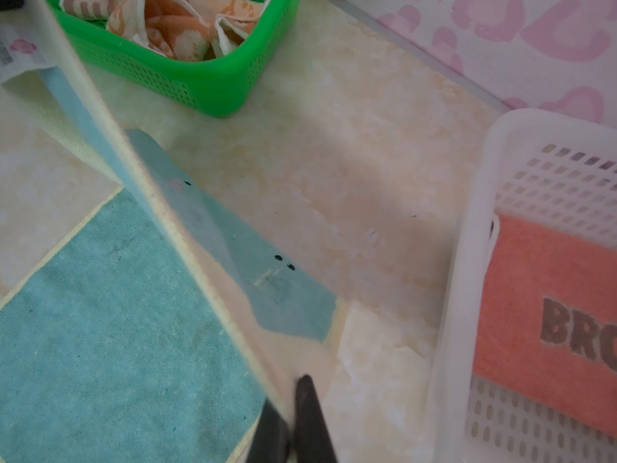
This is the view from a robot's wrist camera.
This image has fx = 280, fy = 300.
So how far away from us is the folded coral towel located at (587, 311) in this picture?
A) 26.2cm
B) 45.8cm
A
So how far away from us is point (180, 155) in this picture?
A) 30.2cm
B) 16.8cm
A
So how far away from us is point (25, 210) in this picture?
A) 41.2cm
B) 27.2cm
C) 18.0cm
B
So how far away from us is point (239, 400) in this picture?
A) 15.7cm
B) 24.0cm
B
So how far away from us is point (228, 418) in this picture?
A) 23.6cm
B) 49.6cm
A
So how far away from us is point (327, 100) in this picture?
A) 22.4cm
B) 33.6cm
B
